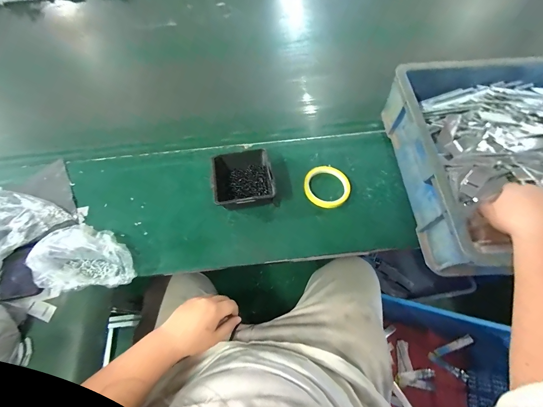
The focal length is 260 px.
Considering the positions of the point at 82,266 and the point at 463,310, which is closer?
the point at 82,266

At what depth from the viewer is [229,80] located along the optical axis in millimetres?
645

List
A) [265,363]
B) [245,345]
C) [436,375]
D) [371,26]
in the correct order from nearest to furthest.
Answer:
[265,363]
[245,345]
[436,375]
[371,26]

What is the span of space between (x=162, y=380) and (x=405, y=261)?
3.425 ft

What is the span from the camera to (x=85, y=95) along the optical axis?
1.398 m

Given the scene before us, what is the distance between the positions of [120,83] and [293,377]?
5.425 ft

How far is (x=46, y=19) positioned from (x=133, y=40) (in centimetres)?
37.1

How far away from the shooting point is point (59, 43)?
1130 mm

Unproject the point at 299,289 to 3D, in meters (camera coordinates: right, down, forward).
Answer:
(0.074, 0.229, 0.697)

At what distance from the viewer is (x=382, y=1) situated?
112.7 cm

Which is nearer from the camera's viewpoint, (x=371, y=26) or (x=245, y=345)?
(x=245, y=345)

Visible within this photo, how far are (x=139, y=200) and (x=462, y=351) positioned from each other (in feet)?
3.765

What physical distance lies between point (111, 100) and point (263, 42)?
1038 mm

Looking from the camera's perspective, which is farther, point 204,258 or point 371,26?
point 371,26

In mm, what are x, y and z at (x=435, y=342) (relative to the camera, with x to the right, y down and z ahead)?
(621, 527, 994)

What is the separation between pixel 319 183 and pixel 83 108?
59.47 inches

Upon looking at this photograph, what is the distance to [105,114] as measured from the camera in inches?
60.84

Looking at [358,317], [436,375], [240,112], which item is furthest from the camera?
[436,375]

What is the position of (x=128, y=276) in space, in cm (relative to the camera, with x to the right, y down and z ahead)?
(-26.3, 13.5, 48.2)

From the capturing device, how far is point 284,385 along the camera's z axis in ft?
1.305

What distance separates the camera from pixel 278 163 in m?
0.576

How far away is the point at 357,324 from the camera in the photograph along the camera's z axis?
55.5cm

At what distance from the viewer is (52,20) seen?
3.406ft
